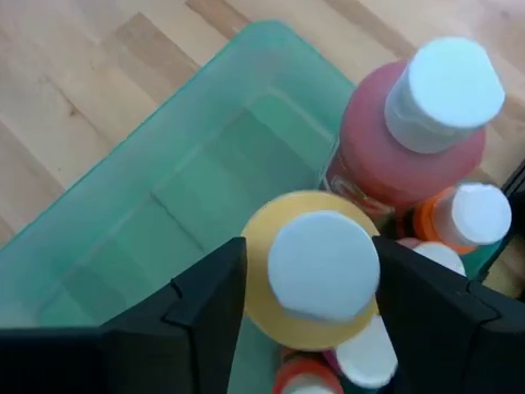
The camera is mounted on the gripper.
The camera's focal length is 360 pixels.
Question: Relative to the hand, does the pink bottle at <416, 122> fall on the left or right?
Answer: Right

Question: Point the gripper at the pink bottle at <416, 122>: going by the camera picture, up or down?
Answer: Up

Question: Is the yellow bottle at <312, 275> less than 2 inches away from the gripper tips or not? (Y/N)
Answer: Y

